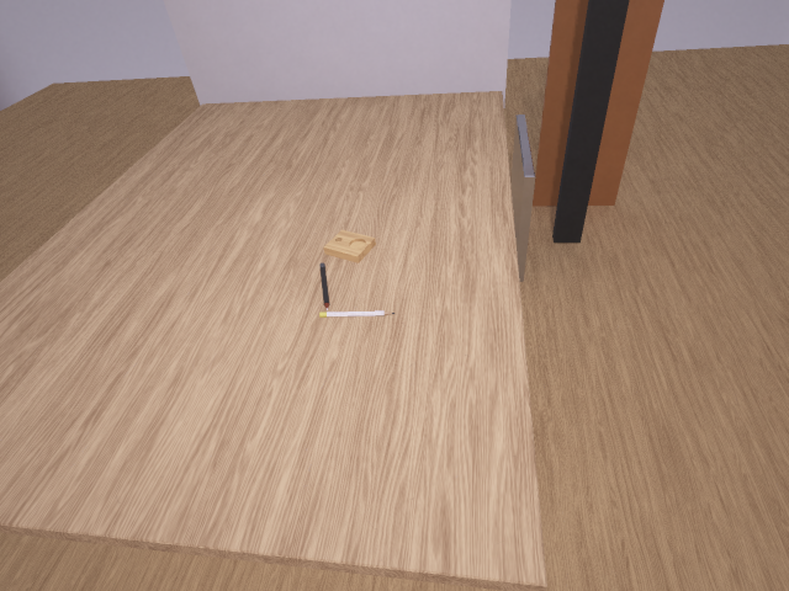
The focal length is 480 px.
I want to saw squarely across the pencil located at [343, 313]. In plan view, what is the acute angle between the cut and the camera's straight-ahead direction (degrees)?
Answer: 3 deg
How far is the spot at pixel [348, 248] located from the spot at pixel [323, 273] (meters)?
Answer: 0.080 metres
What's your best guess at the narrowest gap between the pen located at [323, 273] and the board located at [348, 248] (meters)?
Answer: 0.033 metres
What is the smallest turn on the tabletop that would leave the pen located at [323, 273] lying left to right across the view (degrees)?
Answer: 80 deg
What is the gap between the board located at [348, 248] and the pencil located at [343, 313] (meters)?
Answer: 0.142 metres
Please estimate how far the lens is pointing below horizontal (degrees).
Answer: 41 deg
